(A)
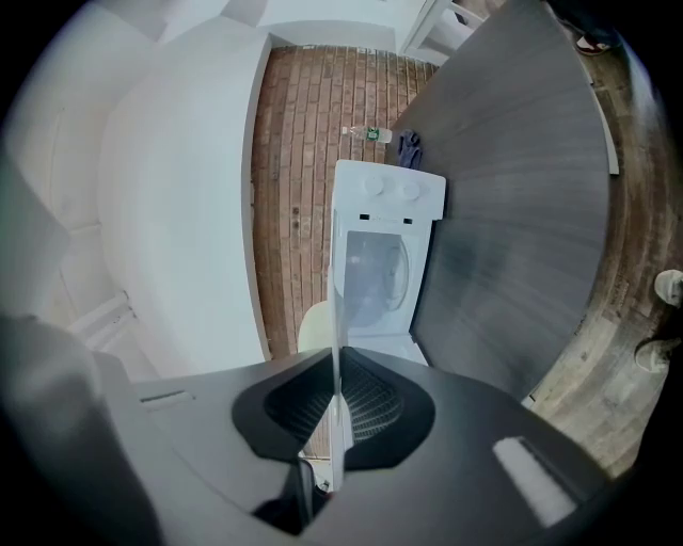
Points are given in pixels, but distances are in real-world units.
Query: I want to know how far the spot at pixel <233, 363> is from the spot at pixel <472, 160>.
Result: 61.5 in
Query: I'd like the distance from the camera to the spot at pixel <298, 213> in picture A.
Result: 31.0 in
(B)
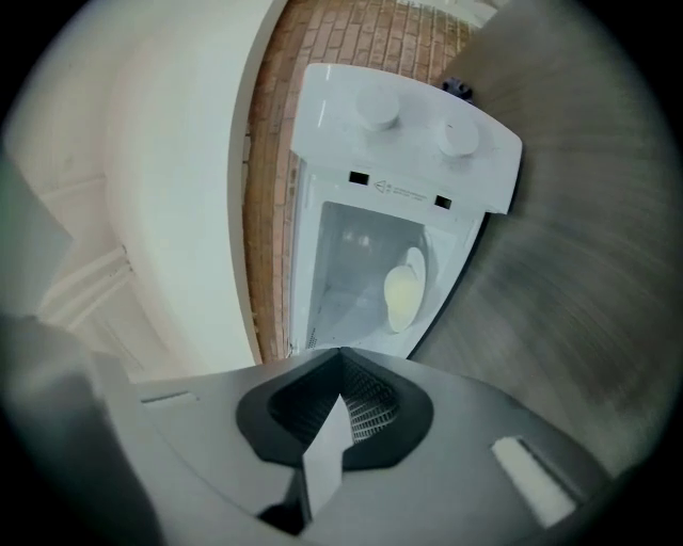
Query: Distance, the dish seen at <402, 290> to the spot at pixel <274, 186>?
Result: 25.7 in
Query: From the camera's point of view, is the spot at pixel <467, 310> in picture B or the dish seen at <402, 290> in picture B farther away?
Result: the dish seen at <402, 290> in picture B
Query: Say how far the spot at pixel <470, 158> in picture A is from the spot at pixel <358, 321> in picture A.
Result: 20.0 in
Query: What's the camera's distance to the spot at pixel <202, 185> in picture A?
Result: 22.7 in
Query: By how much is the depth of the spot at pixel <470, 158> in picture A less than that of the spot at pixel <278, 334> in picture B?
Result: 33.0 in
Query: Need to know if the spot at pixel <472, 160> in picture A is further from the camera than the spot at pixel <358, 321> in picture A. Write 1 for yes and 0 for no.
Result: 0
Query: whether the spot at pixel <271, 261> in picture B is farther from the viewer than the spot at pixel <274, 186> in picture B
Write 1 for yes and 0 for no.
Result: 1
